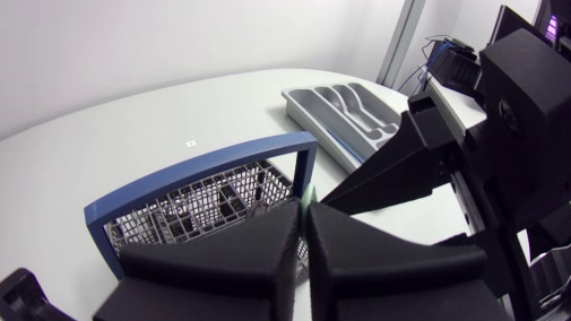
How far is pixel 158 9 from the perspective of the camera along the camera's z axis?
0.501 meters

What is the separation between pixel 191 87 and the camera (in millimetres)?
666

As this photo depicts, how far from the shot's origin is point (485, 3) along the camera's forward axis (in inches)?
49.59

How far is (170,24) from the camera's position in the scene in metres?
0.548

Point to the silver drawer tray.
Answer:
(346, 118)

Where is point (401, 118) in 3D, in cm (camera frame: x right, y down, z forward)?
(6.4, -2.3, 13.0)

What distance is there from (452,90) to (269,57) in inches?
38.79

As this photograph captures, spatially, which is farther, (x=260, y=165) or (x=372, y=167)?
(x=260, y=165)

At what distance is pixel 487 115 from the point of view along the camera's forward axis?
0.087 metres

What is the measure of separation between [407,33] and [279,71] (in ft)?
1.634

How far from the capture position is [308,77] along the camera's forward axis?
84.3 centimetres

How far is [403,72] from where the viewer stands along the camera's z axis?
51.84 inches

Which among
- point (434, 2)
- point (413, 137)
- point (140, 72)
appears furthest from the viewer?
point (434, 2)

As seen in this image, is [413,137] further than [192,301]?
Yes

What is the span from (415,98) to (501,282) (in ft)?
0.408

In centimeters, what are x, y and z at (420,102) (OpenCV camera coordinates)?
(8.8, -3.7, 14.8)

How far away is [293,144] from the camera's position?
0.716 feet

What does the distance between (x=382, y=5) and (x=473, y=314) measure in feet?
4.089
